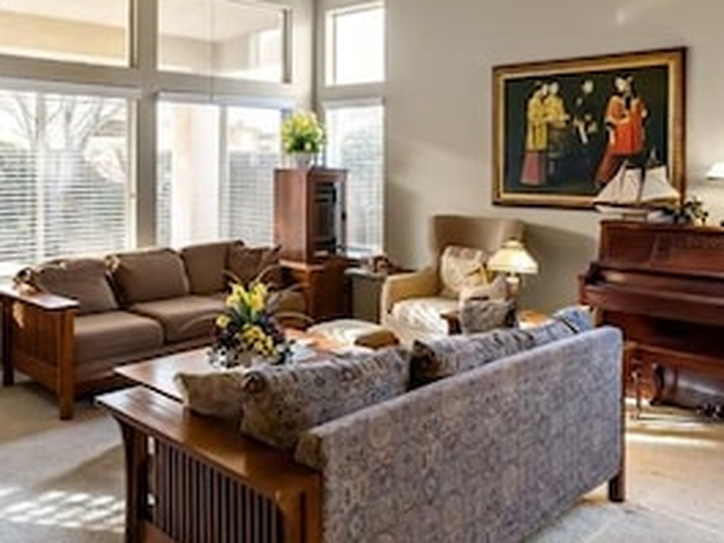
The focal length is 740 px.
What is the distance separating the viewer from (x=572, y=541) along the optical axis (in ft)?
10.6

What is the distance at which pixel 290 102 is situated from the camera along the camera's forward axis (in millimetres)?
6810

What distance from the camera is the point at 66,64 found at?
17.0ft

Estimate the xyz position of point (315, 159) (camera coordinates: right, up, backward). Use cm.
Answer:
(-44, 103, -663)

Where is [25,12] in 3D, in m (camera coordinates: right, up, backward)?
(-2.43, 1.87, -4.98)

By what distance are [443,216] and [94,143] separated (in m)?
2.78

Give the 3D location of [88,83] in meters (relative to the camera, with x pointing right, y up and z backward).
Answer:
(-2.06, 1.42, -5.30)

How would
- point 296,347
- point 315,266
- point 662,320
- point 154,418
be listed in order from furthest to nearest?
point 315,266
point 662,320
point 296,347
point 154,418

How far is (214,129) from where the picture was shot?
20.7 feet

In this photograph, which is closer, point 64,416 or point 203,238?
point 64,416

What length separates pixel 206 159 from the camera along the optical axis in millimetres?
6296

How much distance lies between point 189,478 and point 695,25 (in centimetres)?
419

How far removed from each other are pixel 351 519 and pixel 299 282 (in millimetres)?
4072

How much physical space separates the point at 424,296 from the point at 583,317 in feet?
7.99

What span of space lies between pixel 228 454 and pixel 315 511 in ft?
1.06

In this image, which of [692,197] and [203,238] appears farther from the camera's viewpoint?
[203,238]

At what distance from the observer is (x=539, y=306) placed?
5.75m

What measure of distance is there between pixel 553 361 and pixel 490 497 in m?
0.59

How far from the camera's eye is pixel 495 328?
319 centimetres

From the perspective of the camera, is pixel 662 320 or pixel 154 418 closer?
pixel 154 418

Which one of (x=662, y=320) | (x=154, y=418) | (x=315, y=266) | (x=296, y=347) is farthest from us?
(x=315, y=266)

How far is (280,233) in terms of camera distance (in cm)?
644

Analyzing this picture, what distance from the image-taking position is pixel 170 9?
229 inches
